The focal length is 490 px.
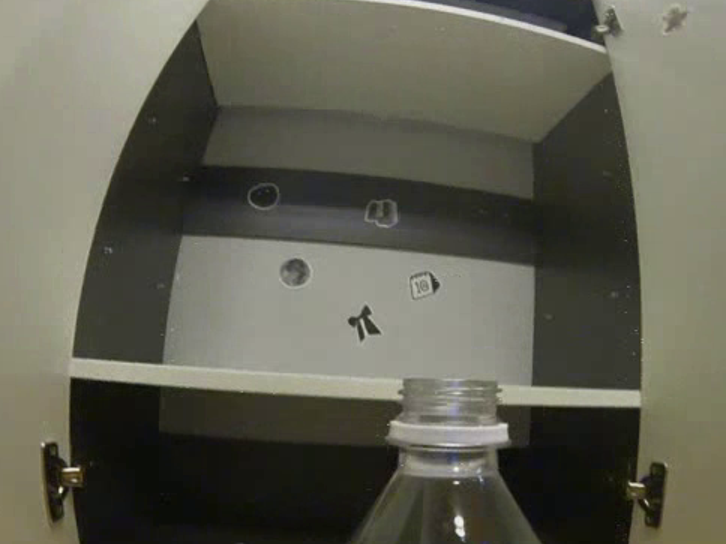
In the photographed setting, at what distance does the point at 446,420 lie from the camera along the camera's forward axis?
0.106m

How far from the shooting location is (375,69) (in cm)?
56.5

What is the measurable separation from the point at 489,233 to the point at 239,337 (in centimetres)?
35.8

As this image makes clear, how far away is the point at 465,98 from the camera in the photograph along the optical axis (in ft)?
1.983

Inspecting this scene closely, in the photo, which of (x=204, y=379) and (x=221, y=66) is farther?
(x=221, y=66)

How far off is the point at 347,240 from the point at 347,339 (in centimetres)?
14.1

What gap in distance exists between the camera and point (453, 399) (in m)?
0.108

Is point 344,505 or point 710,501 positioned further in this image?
point 344,505

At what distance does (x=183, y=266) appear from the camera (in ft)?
1.930

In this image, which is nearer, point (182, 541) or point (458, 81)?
point (182, 541)

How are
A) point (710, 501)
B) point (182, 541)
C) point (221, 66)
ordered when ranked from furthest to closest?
point (221, 66), point (182, 541), point (710, 501)

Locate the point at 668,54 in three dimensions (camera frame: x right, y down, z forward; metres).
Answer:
(0.263, -0.257, 0.351)

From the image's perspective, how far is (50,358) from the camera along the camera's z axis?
0.819ft

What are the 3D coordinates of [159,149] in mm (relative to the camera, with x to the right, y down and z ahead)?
(-211, -151, 454)

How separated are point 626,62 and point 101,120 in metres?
0.490

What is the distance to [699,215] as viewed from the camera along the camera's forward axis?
307 mm

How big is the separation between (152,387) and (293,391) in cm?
27.7

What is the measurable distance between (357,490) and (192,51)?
2.009ft

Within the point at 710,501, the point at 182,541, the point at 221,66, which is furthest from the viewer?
the point at 221,66

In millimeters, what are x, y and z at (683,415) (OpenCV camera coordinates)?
(235, 113, 288)

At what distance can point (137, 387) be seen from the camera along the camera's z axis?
443 mm

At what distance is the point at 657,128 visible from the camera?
369 millimetres

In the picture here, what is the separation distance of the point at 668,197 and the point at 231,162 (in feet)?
1.704
